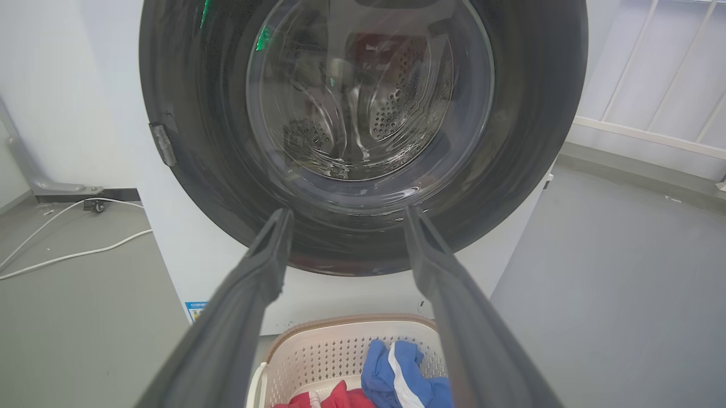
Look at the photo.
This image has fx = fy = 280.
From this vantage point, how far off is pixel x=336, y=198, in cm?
Approx. 42.6 centimeters.
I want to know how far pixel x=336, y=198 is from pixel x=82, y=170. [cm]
Approx. 99.2 centimeters.
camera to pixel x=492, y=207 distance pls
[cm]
Approx. 39.5 centimeters.
